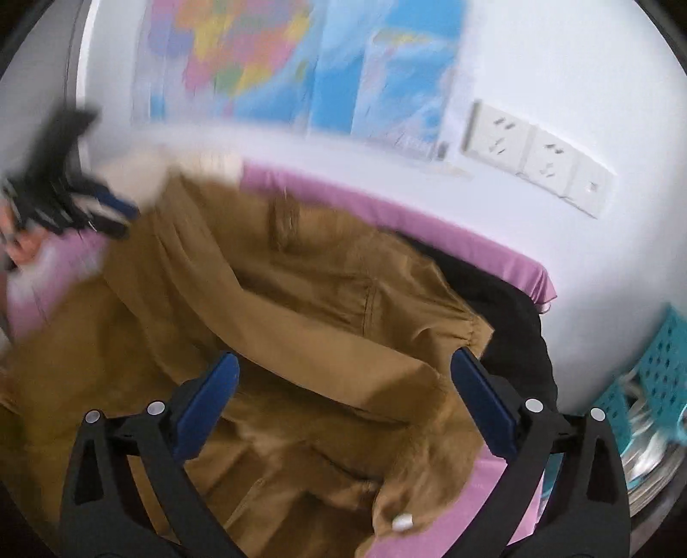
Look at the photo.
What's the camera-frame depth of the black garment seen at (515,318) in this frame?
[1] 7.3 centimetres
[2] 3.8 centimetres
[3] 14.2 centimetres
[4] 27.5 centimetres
4
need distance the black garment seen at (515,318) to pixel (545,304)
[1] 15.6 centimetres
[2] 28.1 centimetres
1
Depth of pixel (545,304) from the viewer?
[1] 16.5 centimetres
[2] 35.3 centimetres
2
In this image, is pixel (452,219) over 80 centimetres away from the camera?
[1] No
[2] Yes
1
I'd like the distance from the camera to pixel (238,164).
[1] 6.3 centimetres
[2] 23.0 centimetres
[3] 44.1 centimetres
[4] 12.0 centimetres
3
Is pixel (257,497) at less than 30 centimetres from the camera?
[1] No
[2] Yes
2
